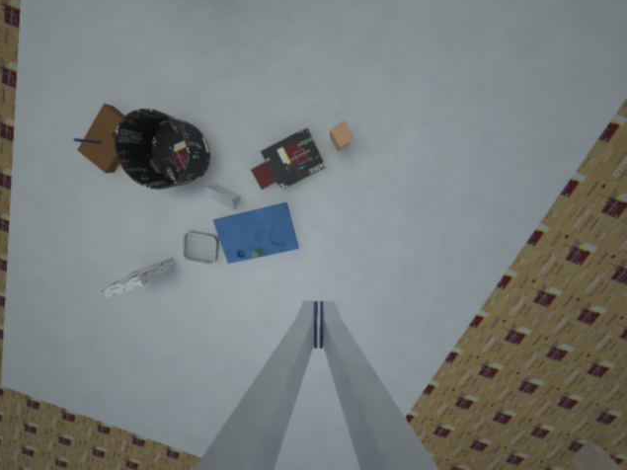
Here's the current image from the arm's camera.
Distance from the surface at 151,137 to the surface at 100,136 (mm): 95
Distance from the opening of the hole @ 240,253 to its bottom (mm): 12
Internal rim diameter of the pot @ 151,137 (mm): 125
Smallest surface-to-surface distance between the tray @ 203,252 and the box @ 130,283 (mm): 34
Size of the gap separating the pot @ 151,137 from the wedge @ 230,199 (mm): 30
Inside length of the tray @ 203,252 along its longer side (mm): 69
